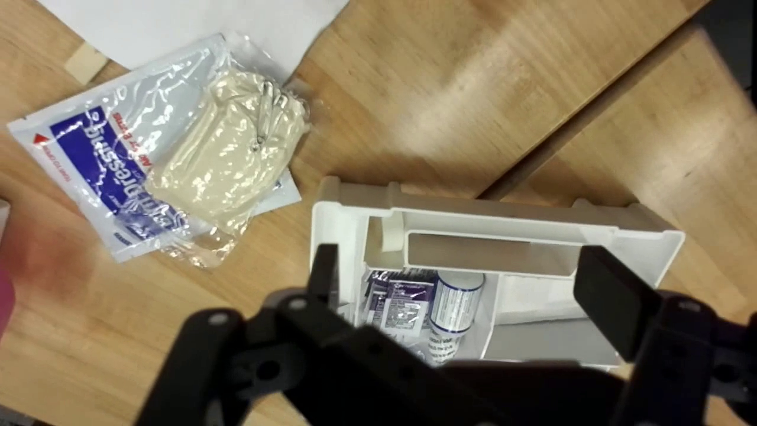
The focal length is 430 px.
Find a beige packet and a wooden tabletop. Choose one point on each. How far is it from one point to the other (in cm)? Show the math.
Beige packet: pixel (225, 154), depth ≈ 24.7 cm
Wooden tabletop: pixel (408, 106), depth ≈ 25.8 cm
Offset in the image plane ≈ 10.9 cm
Depth offset = 25.8 - 24.7 = 1.1 cm
Straight-line distance = √(offset in the image plane² + depth offset²) = √(10.9² + 1.1²) = 11.0 cm
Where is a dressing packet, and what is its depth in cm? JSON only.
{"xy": [95, 154], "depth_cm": 25.5}
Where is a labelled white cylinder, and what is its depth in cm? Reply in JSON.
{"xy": [457, 302], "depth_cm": 29.2}
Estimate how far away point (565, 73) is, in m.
0.252
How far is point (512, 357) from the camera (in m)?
0.304
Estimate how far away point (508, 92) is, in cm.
25.7
